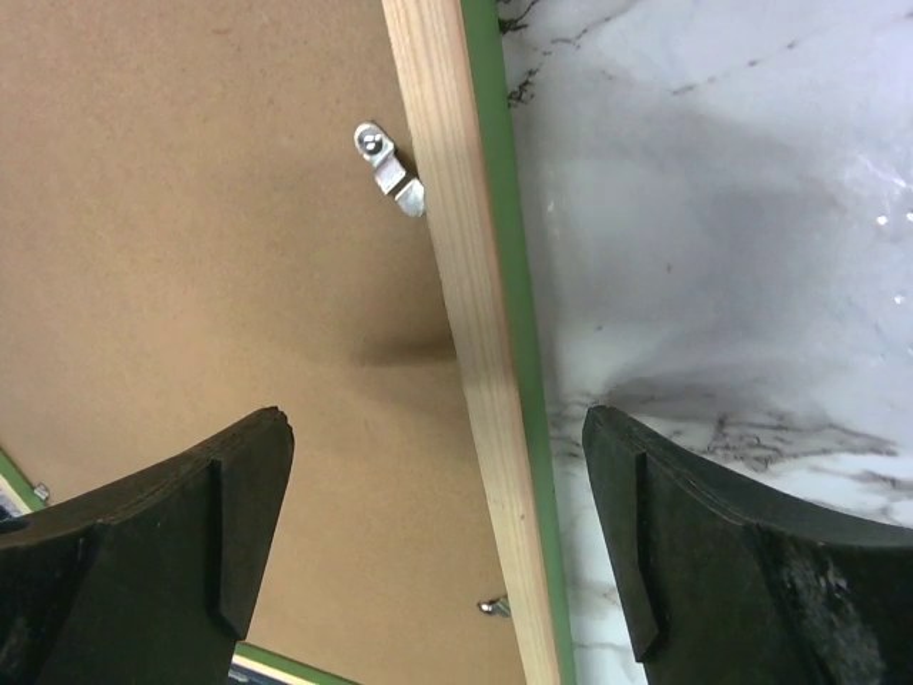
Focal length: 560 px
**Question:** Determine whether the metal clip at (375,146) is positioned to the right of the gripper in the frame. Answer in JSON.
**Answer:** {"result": false}

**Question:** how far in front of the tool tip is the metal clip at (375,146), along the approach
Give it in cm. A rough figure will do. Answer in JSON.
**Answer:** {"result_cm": 4}

